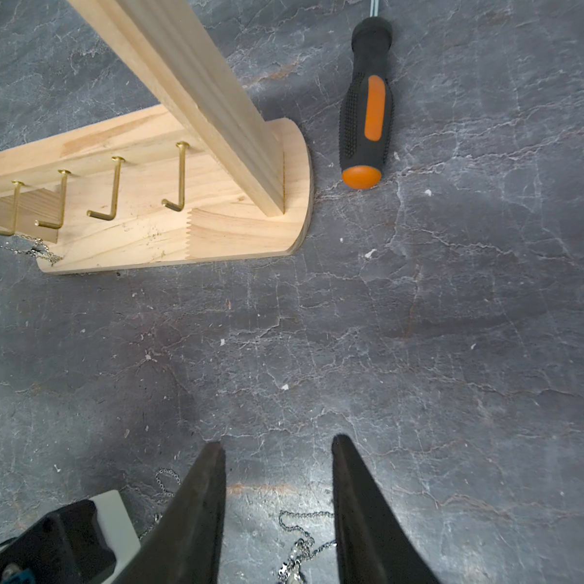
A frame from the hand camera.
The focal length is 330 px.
The wooden stand at [246, 175] is the destination. Which way should the metal rod at [106, 217] be pushed: left or right?
Answer: Right.
Considering only down and up in the image, which one backs the gripper off from the wooden stand at [246, 175]?
Answer: Down.
